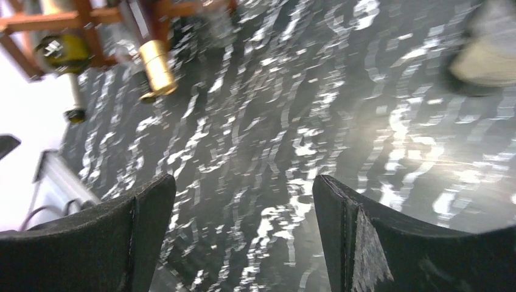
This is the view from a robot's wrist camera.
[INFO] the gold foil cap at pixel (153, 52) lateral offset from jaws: left by 12.4 centimetres
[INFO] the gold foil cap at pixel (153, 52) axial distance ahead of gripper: 22.8 centimetres
